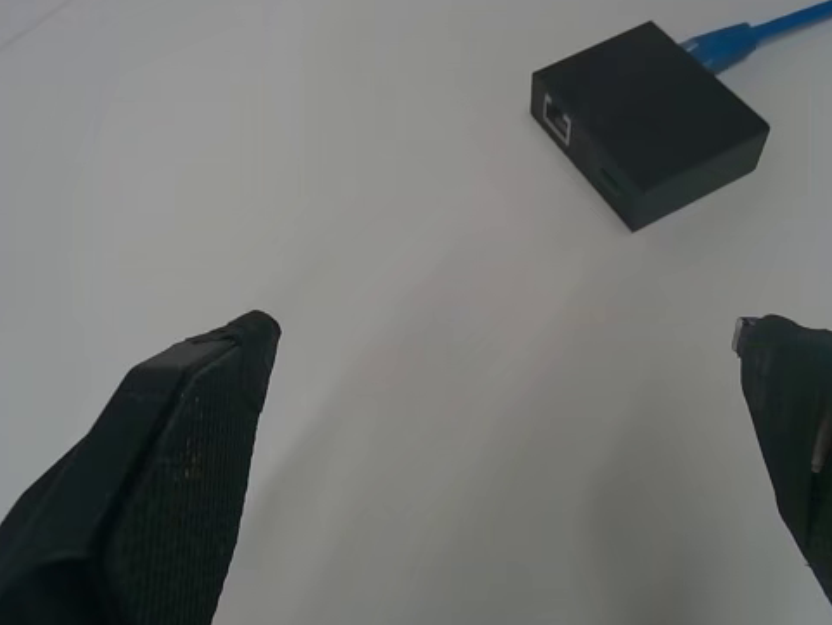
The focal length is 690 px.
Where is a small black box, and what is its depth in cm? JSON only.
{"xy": [656, 132], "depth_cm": 18.8}
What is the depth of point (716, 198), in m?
0.199
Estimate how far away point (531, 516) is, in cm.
14.7
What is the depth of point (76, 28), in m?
0.283
